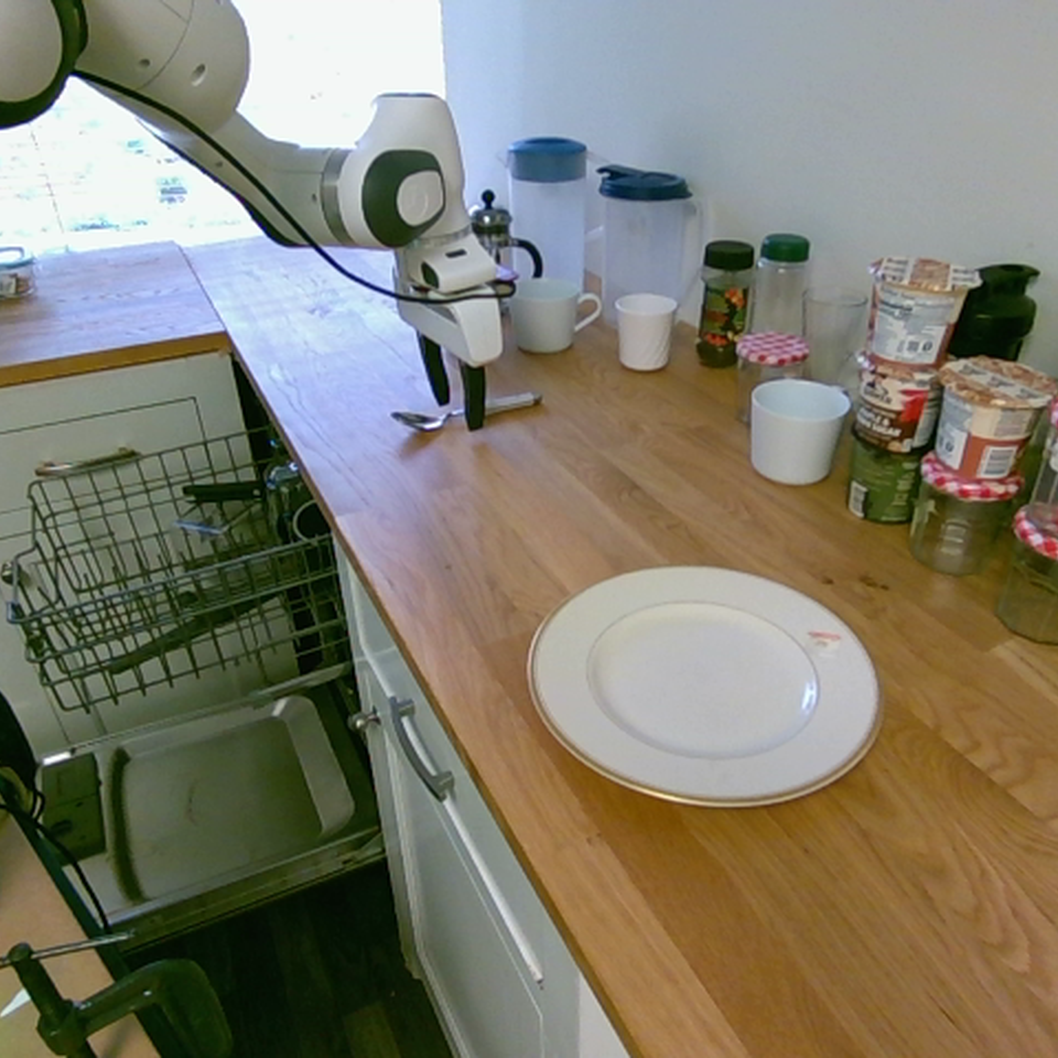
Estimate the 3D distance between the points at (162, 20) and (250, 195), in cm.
25.2
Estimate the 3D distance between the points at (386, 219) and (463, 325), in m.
0.132
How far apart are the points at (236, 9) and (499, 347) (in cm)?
37.9
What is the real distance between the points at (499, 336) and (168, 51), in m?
0.397
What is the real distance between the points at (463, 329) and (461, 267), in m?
0.060
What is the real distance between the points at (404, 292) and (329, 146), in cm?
21.7
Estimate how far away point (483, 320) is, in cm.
86.5
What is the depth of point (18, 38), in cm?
41.7
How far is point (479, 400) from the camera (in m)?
0.956
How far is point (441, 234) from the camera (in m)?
0.857
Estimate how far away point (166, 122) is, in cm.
59.8
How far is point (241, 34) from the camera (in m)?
0.584
